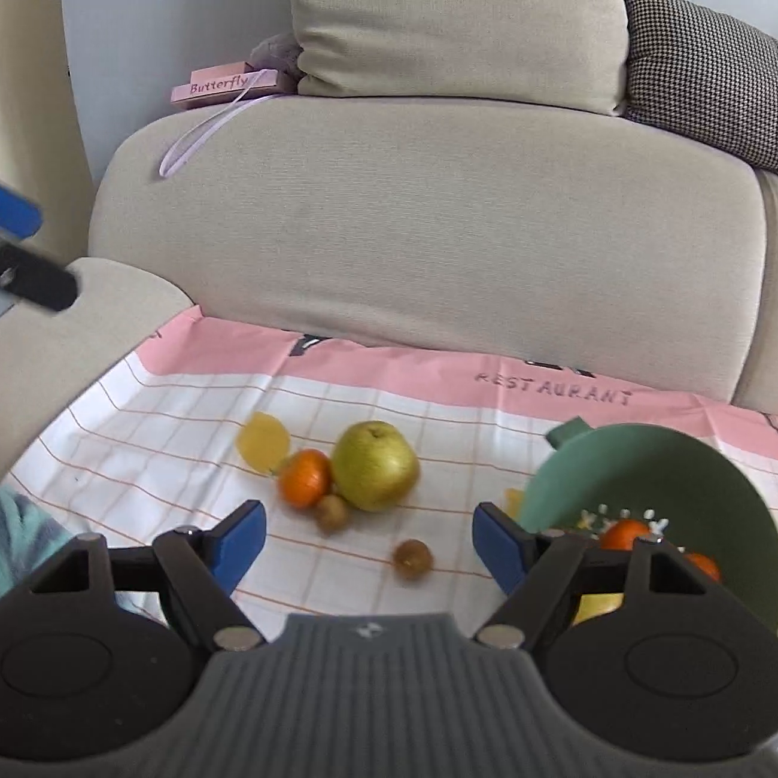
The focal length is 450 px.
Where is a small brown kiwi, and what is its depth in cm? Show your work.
Pixel: (412, 560)
Edge pixels: (397, 574), (426, 546)
Apparent size = sqrt((426 - 397)**2 + (574 - 546)**2) = 40 px
Physical size ~ 2.6 cm
Depth = focal length * physical size / apparent size = 450 * 2.6 / 40 = 29.2 cm
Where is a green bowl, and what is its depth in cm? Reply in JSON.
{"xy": [634, 468], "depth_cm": 28.5}
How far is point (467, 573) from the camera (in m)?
0.29
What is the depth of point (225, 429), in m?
0.40
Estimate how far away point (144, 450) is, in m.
0.39
